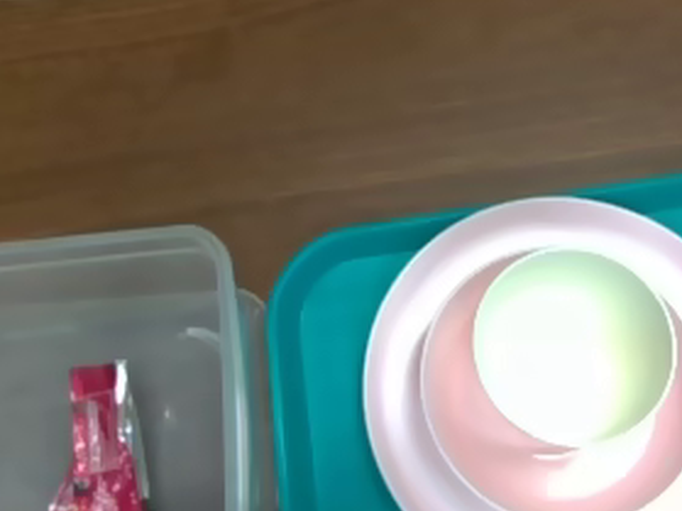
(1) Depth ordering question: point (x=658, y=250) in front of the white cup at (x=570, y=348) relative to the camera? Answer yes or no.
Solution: No.
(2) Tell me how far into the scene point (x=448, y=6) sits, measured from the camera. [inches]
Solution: 18.6 in, roughly.
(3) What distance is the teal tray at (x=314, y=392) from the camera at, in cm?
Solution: Roughly 40.4 cm.
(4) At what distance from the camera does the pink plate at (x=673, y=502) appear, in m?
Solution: Approximately 0.352 m.
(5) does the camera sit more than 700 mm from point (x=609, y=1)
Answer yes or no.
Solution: No.
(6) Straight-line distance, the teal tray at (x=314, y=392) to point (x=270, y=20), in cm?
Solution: I get 23.1 cm.
